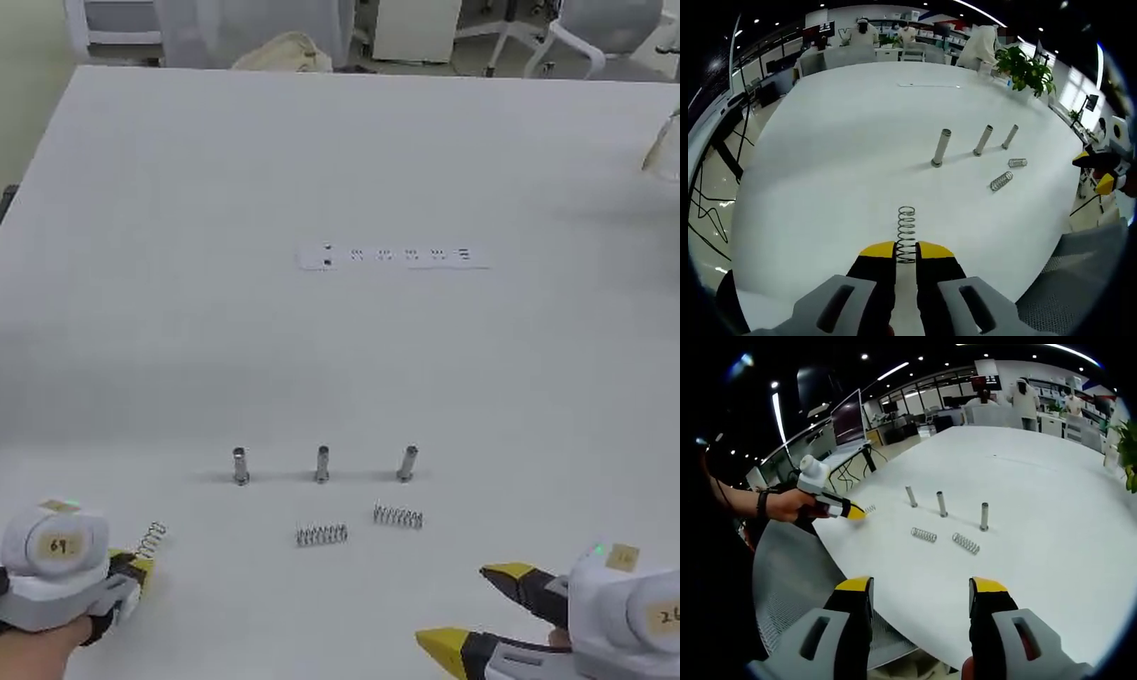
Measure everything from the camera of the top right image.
**Question:** the spot at (859, 196) further than 4 in from cam
Yes or no?
**Answer:** yes

**Question:** What's the depth of the spot at (864, 151) in this frame? Answer in a sentence.
**Answer:** In this image, the depth of the spot at (864, 151) is roughly 8.7 in.

**Question:** What's the camera's distance to the spot at (896, 176)? Answer in a sentence.
**Answer:** Seen from the camera, the spot at (896, 176) lies at a depth of 7.7 in.

**Question:** Distance of the spot at (928, 109) from camera < 30 in? Yes or no?
**Answer:** yes

**Question:** Using depth, how far is the spot at (856, 127) from the spot at (864, 151)? Answer in a sentence.
**Answer:** distance from the spot at (856, 127) to the spot at (864, 151) is roughly 2.9 in

**Question:** Depth order question: does the spot at (856, 127) come after the spot at (893, 171) going away from the camera? Yes or no?
**Answer:** yes

**Question:** What is the distance between the camera and the spot at (822, 127)? Answer in a sentence.
**Answer:** Seen from the camera, the spot at (822, 127) lies at a depth of 10.1 in.

**Question:** Distance of the spot at (822, 127) relative to the spot at (893, 171)? Answer in a sentence.
**Answer:** In the real scene, the spot at (893, 171) and the spot at (822, 127) are separated by 7.6 in, point to point.

